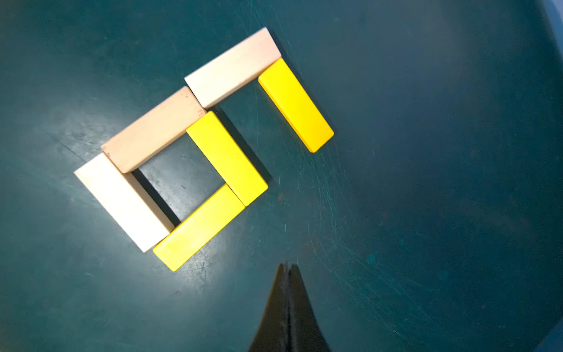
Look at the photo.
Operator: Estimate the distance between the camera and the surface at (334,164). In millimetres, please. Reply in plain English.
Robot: Around 228 millimetres.
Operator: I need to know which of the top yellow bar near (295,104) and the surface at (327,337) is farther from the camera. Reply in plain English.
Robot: The surface at (327,337).
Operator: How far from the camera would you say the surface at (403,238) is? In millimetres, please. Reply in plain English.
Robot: About 255 millimetres.
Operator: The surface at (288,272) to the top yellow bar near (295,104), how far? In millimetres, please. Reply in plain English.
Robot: Straight line: 176 millimetres.
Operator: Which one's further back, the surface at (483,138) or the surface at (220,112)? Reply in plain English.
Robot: The more distant is the surface at (483,138).
